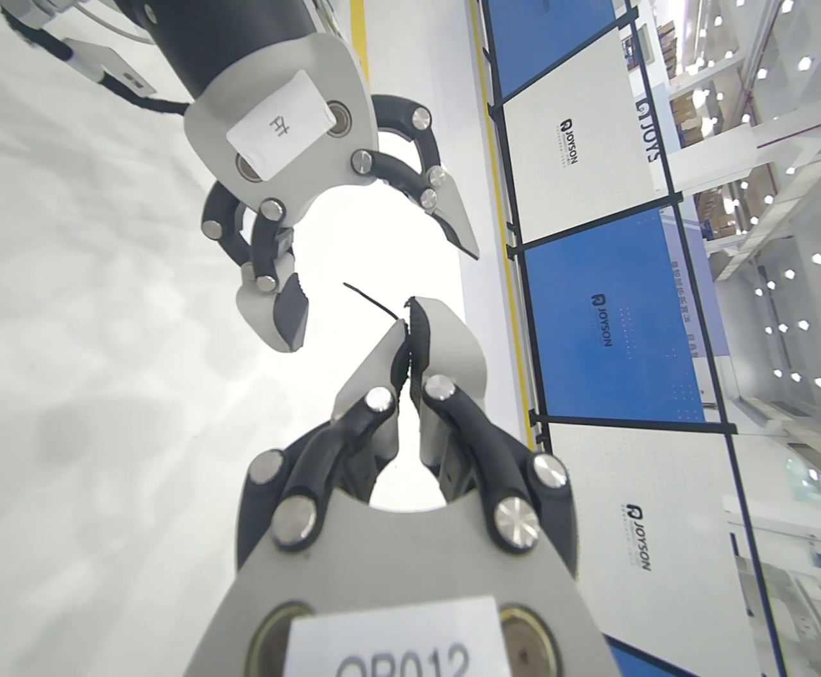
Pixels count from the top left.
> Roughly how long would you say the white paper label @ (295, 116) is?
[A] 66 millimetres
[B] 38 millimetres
B
